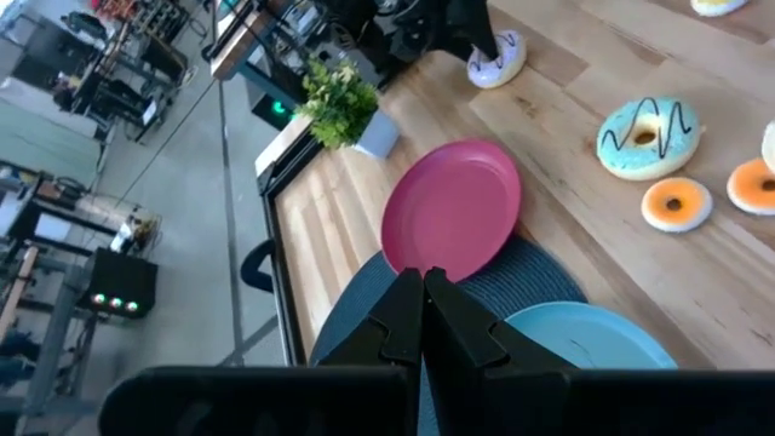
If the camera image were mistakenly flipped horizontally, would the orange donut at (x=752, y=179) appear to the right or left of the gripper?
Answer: left
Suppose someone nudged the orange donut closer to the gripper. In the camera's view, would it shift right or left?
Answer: left
